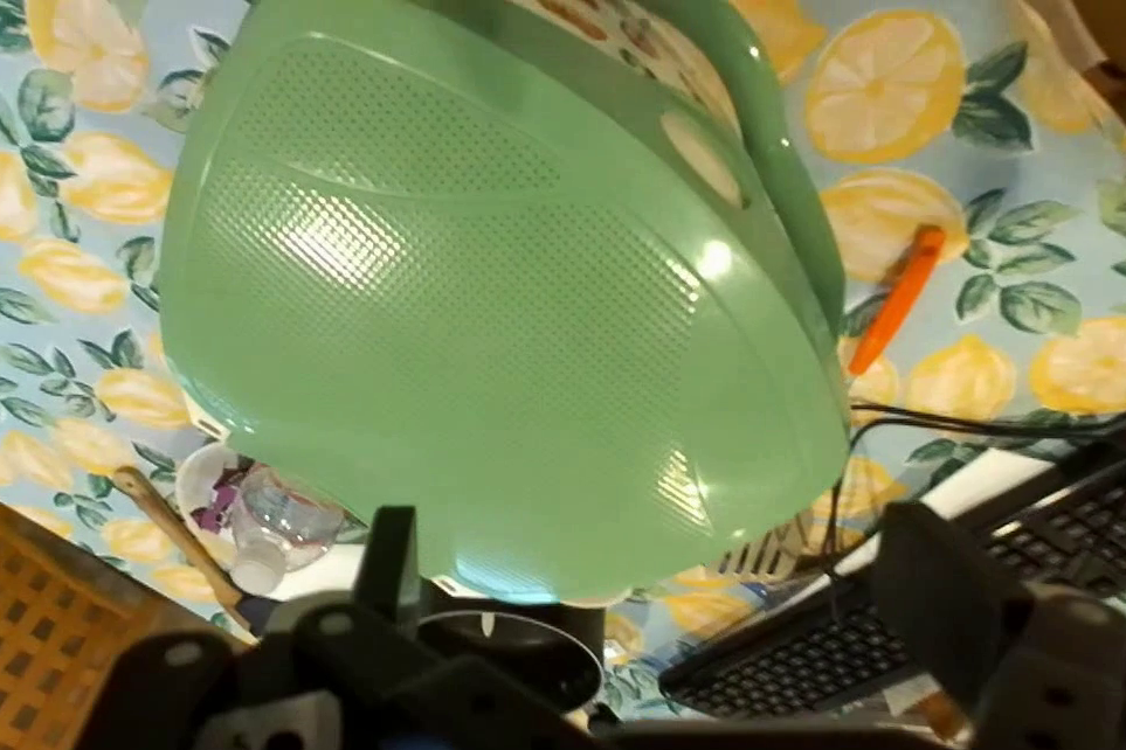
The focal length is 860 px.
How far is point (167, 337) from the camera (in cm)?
33.5
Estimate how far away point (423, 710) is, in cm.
9.0
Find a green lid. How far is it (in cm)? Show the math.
Position in the image: (486, 314)
Endpoints: (177, 170), (847, 442)
Apparent size = √((847 − 177)² + (442 − 170)²) = 723 px
Physical size ≈ 25.8 cm
Depth = focal length × physical size / apparent size = 860 × 25.8 / 723 = 30.7 cm
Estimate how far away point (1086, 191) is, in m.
0.447
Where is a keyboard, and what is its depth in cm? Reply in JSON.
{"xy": [812, 654], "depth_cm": 70.4}
